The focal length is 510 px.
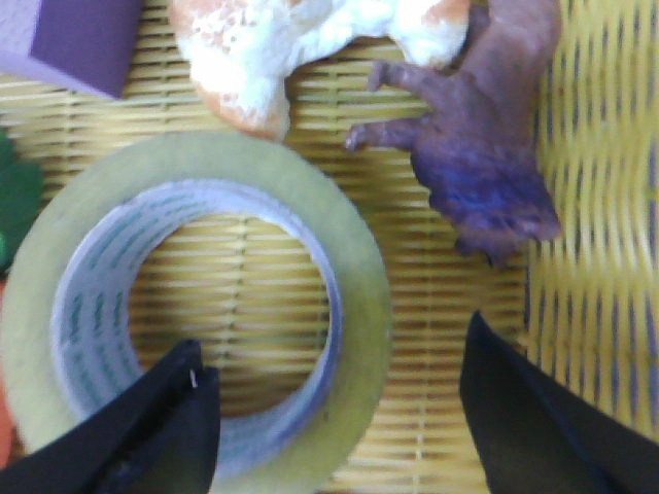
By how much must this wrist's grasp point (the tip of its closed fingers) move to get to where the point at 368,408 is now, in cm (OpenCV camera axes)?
(0.9, 1.7, 2.7)

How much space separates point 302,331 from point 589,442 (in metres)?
0.133

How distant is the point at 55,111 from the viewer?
201 mm

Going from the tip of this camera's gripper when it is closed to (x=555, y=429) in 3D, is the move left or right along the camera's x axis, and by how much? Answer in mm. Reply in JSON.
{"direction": "right", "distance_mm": 30}

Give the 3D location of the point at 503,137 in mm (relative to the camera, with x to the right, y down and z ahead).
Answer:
(57, -32, 165)

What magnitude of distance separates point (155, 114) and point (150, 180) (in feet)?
0.209

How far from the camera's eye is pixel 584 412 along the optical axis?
0.079 metres

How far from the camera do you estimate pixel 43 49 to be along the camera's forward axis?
147 mm

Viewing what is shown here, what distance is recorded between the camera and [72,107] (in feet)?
0.661

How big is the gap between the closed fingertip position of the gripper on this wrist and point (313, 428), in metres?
0.035

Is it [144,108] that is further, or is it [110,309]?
[144,108]

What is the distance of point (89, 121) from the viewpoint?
20.2 centimetres

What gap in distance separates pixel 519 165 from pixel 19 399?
0.166 metres

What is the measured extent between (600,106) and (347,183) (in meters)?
0.090

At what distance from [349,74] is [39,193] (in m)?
0.128

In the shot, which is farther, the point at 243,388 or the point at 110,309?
the point at 243,388

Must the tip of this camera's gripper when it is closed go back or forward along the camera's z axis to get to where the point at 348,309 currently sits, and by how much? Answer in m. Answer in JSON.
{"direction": "forward", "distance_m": 0.030}

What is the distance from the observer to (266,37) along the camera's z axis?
16.2 centimetres

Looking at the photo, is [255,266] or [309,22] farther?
[255,266]

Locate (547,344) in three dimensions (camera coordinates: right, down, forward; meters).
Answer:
(0.078, 0.038, 0.180)

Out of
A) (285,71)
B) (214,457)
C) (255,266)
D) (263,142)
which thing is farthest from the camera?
(255,266)

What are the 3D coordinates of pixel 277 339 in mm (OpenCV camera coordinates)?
(-19, 40, 196)

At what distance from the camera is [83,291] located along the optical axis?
0.502 feet

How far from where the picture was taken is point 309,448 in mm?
142

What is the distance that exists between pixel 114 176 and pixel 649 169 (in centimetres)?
15.6

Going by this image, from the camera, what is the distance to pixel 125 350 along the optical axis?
180 mm

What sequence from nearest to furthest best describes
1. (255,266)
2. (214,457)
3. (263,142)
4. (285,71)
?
(214,457) → (263,142) → (285,71) → (255,266)
